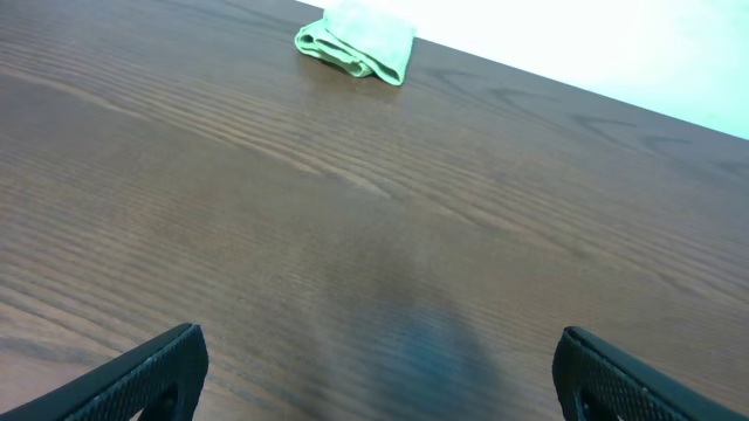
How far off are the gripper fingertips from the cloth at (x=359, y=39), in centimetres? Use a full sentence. The cloth at (x=359, y=39) is located 41.2 cm from the end effector's fingertips.
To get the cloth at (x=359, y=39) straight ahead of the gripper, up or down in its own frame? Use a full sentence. To aim directly at the cloth at (x=359, y=39), the end effector must shift, in its own frame, up.
